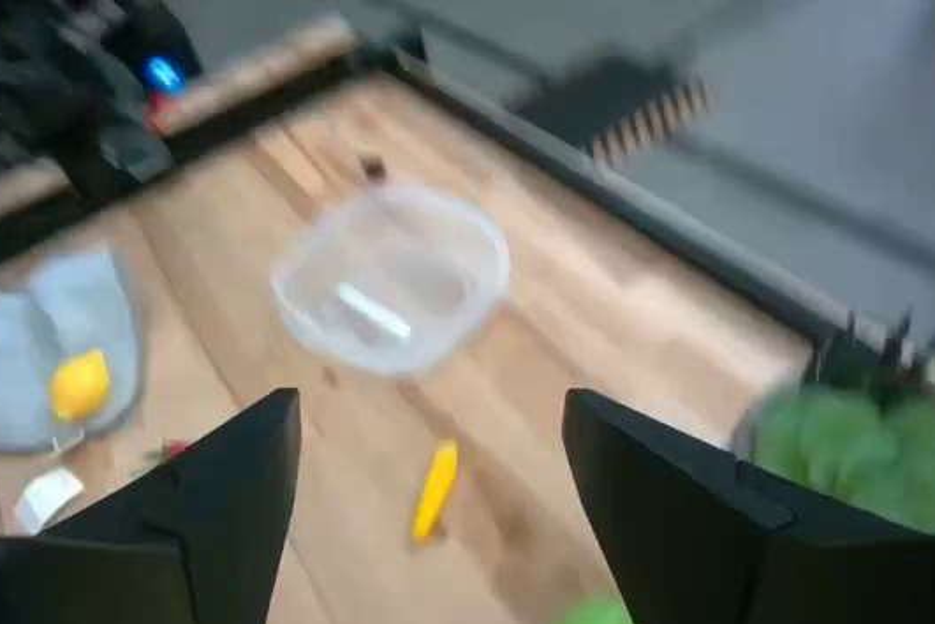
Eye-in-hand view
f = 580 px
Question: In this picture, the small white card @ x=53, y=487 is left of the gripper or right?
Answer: Left.

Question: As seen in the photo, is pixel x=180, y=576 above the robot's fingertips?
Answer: No.

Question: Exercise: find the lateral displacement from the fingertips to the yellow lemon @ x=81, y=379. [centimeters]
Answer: 25.6 centimeters left.

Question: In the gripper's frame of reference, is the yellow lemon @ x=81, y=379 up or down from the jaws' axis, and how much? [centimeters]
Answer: 14.9 centimeters down.

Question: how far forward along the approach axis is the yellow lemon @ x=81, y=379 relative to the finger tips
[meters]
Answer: 0.307 meters.

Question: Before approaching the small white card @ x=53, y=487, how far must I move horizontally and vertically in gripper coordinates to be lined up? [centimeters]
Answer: 26.4 centimeters left / 21.3 centimeters down.

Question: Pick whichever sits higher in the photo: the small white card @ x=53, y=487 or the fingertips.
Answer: The fingertips.

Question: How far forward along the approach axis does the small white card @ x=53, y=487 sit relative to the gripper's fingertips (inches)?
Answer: 10.1 inches.

